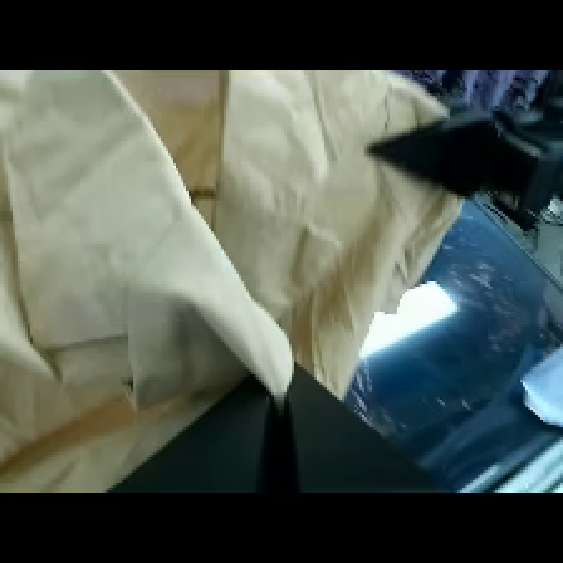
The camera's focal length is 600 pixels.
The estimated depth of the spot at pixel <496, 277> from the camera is 1.020 m.
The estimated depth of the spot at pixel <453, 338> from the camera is 0.882 m.
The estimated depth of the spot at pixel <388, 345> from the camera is 0.822 m.
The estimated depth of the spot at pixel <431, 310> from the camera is 0.901 m.
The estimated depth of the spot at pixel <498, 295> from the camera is 0.990 m.
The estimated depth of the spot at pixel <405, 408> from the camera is 0.764 m.
